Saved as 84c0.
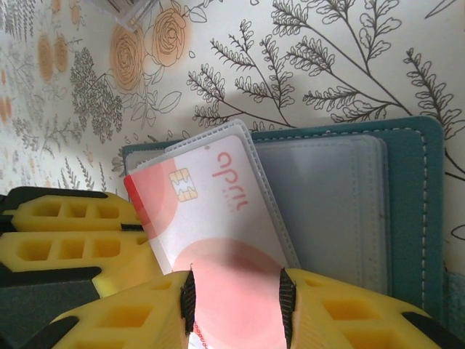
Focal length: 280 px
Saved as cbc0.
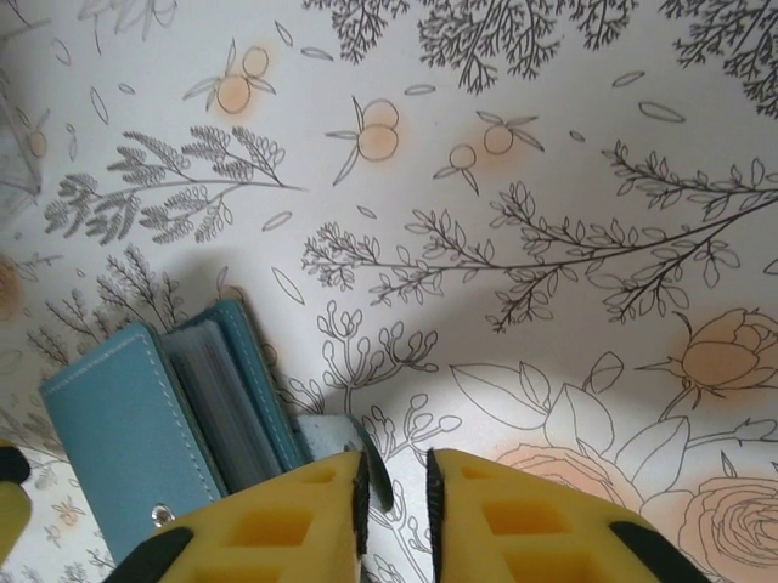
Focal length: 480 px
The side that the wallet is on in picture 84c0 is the right.
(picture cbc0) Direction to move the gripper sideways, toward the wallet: left.
